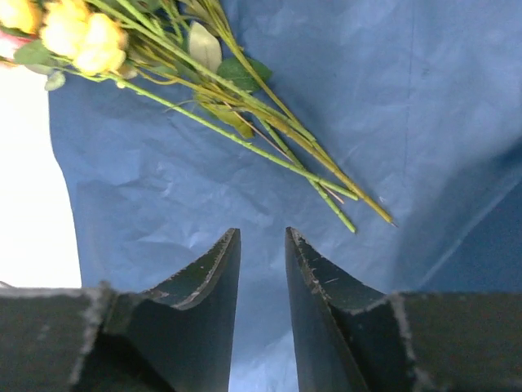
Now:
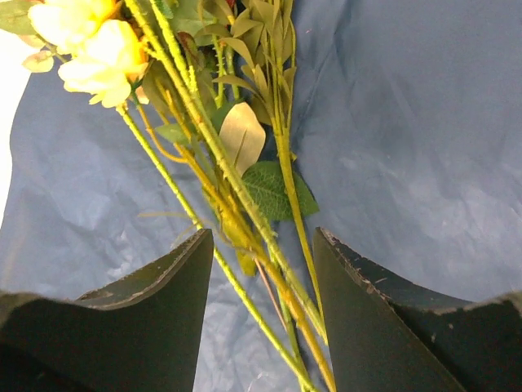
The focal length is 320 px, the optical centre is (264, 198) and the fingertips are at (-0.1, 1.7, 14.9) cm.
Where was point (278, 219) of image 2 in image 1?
[251, 91]
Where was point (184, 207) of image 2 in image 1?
[190, 117]
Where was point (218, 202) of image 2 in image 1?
[207, 91]
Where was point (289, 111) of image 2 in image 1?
[225, 20]
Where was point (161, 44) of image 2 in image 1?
[129, 17]
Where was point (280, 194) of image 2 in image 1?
[245, 76]
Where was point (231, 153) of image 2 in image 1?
[203, 62]
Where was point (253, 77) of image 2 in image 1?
[194, 11]
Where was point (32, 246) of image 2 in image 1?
[100, 214]
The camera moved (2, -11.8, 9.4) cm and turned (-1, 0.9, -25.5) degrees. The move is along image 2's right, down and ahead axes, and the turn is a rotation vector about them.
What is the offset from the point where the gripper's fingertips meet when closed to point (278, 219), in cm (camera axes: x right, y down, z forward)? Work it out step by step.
Same point in image 1: (251, 91)
Lens distortion: small
Corrected for the turn = (251, 91) rotated by (1, -0.9, 25.5) degrees = (295, 89)
Parallax in y = 89 − 219 = -130 px
Pixels from centre = 89 − 198 = -109 px
Depth = (focal length × move down − pixels from centre × move ahead) ÷ parallax = (320 × (-11.8) − (-109) × 9.4) ÷ (-130) = (-3776 − (-1024.6)) ÷ (-130) = -2751.4 ÷ (-130) = 21.2 cm
Right of the camera = (x − centre x) × depth ÷ focal length = (278 − 264) × 21.2 ÷ 320 = 0.9 cm
Down from the camera = (y − centre y) × depth ÷ focal length = (219 − 198) × 21.2 ÷ 320 = 1.4 cm
Offset = (right, down, depth) − fingertips = (0.9, 1.4, 21.2) − (-0.1, 1.7, 14.9) = (1.0, -0.3, 6.3) cm
Between the fingers? no
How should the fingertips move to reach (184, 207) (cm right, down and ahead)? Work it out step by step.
Same point in image 1: (190, 117)
Lens distortion: small
Corrected for the turn = (190, 117) rotated by (1, -0.9, 25.5) degrees = (228, 86)
Parallax in y = 86 − 207 = -121 px
Pixels from centre = 86 − 198 = -112 px
Depth = (focal length × move down − pixels from centre × move ahead) ÷ parallax = (320 × (-11.8) − (-112) × 9.4) ÷ (-121) = (-3776 − (-1052.8)) ÷ (-121) = -2723.2 ÷ (-121) = 22.5 cm
Right of the camera = (x − centre x) × depth ÷ focal length = (184 − 264) × 22.5 ÷ 320 = -5.6 cm
Down from the camera = (y − centre y) × depth ÷ focal length = (207 − 198) × 22.5 ÷ 320 = 0.6 cm
Offset = (right, down, depth) − fingertips = (-5.6, 0.6, 22.5) − (-0.1, 1.7, 14.9) = (-5.5, -1.1, 7.6) cm
Between the fingers? no
